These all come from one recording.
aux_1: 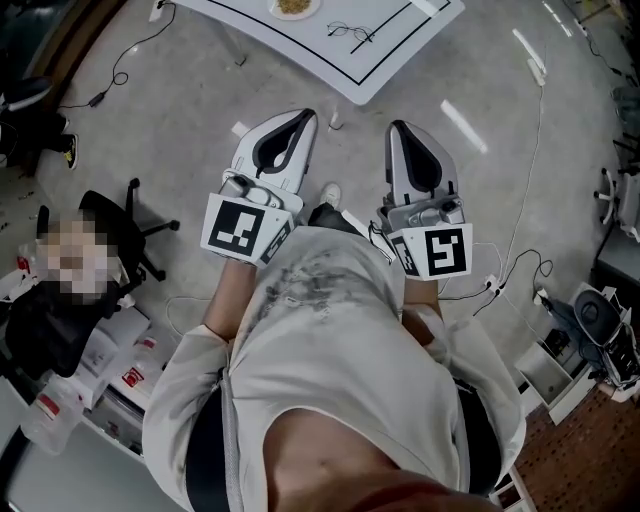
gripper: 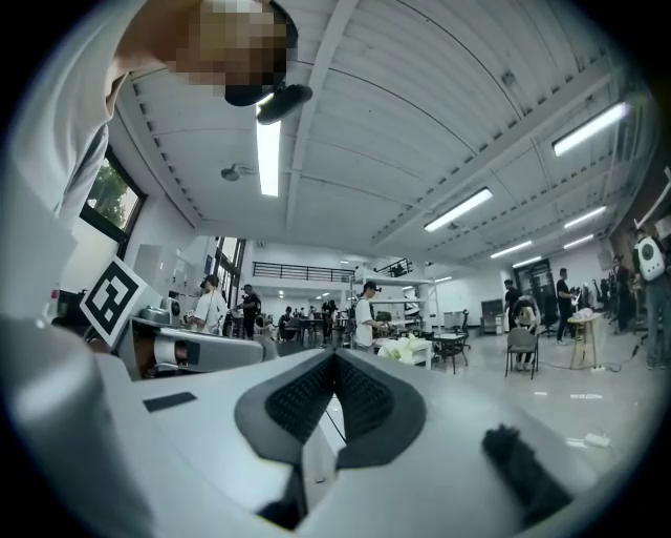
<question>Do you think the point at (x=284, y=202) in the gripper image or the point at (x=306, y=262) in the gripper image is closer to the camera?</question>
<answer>The point at (x=284, y=202) in the gripper image is nearer.</answer>
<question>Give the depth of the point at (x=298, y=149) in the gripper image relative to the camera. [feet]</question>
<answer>Maybe 4.3 ft.</answer>
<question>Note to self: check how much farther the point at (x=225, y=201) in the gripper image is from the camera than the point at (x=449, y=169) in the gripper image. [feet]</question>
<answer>Around 1.7 ft, I think.</answer>
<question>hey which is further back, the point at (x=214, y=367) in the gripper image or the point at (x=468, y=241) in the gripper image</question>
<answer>I think the point at (x=468, y=241) in the gripper image.</answer>
